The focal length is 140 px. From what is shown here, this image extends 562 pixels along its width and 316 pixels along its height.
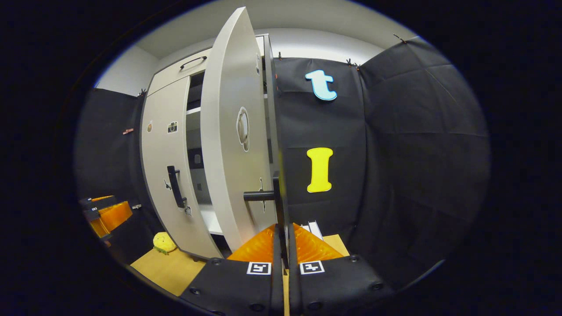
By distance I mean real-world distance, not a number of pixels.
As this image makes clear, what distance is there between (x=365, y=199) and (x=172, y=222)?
107.1 cm

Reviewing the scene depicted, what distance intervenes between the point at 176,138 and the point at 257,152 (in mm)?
265

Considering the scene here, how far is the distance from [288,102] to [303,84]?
18.1 centimetres

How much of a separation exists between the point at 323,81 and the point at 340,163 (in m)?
0.606

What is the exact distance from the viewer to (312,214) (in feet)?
2.721

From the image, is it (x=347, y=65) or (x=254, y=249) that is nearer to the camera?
(x=254, y=249)

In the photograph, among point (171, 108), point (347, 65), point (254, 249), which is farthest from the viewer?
point (347, 65)

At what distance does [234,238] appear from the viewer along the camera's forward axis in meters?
0.102

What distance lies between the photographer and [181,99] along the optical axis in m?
0.285

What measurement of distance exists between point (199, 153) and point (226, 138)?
2.174 ft

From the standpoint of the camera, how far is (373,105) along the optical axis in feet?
2.264

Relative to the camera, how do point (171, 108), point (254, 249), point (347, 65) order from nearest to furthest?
point (254, 249)
point (171, 108)
point (347, 65)

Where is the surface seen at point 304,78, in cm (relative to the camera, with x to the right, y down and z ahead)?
(14.5, -59.4, 73.3)

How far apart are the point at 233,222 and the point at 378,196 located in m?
0.908

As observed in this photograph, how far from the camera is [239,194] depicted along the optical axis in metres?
0.118

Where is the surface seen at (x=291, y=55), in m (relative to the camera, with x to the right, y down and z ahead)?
(0.069, -0.875, 0.742)

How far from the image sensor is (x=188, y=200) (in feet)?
1.028

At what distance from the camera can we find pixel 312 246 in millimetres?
87

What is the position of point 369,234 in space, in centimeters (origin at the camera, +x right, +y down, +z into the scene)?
(61.8, 58.6, 72.1)

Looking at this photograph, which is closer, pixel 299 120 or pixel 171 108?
pixel 171 108

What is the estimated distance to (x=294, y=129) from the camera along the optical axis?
0.766 metres

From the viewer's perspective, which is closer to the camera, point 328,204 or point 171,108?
point 171,108

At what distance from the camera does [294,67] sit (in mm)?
727
